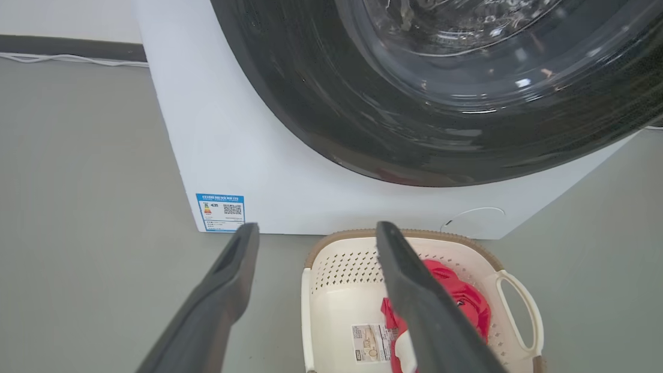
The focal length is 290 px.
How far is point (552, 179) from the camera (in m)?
0.442
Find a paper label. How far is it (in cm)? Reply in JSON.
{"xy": [374, 336], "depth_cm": 46.1}
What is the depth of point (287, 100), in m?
0.277
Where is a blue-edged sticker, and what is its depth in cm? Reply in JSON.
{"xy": [222, 207], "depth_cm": 46.5}
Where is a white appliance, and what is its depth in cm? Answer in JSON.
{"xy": [243, 159], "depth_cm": 37.6}
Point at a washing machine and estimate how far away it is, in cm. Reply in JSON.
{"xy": [414, 104], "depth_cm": 30.9}
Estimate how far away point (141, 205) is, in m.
0.534
